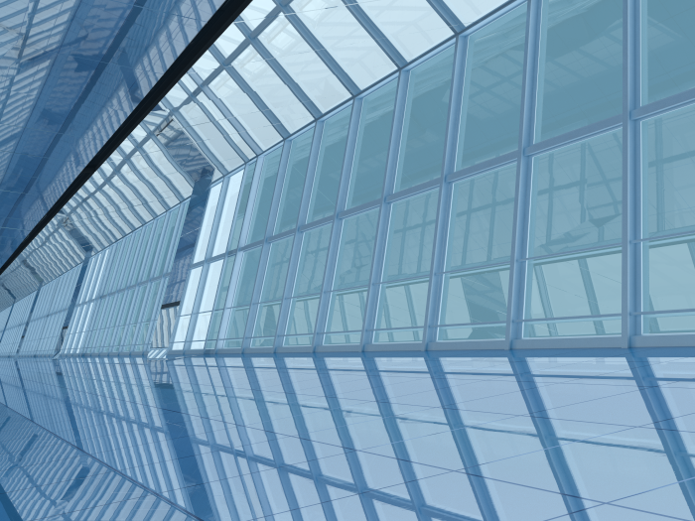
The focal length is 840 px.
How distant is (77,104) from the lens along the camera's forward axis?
12.0 meters

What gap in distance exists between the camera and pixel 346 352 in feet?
47.2

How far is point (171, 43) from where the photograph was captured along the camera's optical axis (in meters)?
9.25

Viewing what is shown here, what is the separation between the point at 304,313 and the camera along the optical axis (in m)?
35.9

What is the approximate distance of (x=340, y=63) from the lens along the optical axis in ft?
41.4

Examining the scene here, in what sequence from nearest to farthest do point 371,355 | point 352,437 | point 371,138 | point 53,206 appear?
point 352,437
point 371,355
point 53,206
point 371,138

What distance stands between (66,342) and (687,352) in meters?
34.8

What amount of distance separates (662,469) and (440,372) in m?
5.24

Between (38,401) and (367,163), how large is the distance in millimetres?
27604

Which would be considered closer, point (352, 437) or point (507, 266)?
point (352, 437)

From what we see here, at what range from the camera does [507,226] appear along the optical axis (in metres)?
41.4

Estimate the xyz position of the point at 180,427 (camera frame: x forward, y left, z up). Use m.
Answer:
(7.06, 1.22, -1.13)

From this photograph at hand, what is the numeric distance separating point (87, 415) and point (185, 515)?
5649 millimetres

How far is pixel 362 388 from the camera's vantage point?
8.14 metres

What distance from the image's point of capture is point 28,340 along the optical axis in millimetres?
56522

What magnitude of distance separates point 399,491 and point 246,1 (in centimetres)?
567

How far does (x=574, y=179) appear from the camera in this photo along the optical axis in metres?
44.6

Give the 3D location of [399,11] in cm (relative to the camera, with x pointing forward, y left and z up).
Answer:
(1027, -64, 299)

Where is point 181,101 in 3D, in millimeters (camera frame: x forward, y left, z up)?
(12132, 2392, 2175)

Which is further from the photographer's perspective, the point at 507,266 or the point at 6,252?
the point at 507,266

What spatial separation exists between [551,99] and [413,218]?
41.2 feet

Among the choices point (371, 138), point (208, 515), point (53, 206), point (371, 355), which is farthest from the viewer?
point (371, 138)

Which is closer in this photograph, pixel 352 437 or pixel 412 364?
pixel 352 437
